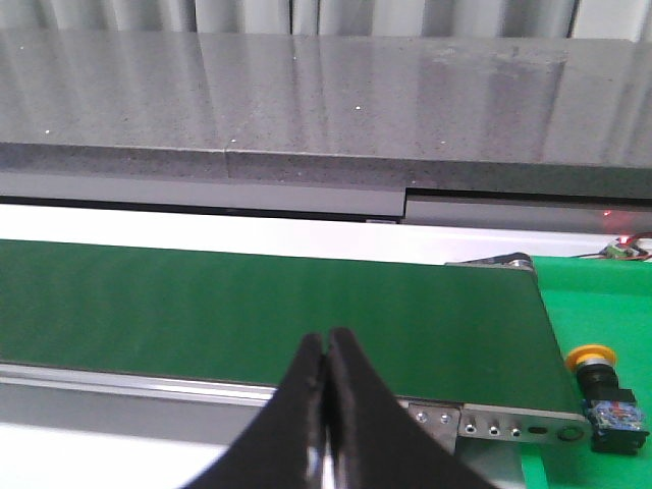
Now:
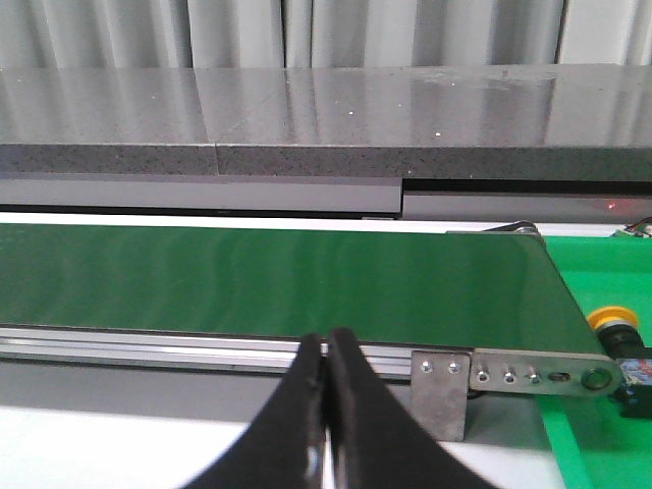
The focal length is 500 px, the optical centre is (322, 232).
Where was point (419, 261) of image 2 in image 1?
[418, 298]
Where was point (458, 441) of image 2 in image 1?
hidden
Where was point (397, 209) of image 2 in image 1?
[400, 213]
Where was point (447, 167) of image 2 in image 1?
[450, 179]
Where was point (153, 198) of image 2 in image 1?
[165, 195]
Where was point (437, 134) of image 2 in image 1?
[442, 143]
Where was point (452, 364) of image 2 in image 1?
[444, 415]
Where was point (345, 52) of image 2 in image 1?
[354, 14]
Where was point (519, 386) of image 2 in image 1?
[501, 436]
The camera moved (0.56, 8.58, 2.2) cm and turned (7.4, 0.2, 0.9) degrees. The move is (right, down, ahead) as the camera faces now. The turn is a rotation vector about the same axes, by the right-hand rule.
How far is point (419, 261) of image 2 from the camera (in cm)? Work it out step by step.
Same point in image 1: (418, 298)
Lens distortion: small
Corrected for the turn = (418, 298) rotated by (-7.4, -0.2, -0.9) degrees = (420, 364)
Parallax in y = 364 - 261 = 103 px
Pixels from centre = 364 - 232 = 132 px
Depth = (focal length × move down - pixels from centre × move ahead) / parallax = (500 × 8.58 - 132 × 2.2) / 103 = (4290 - 290.4) / 103 = 3999.6 / 103 = 38.8 cm
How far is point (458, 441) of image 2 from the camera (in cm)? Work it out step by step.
Same point in image 1: hidden, so can't triangulate
Depth by eye ≈ 32.1 cm
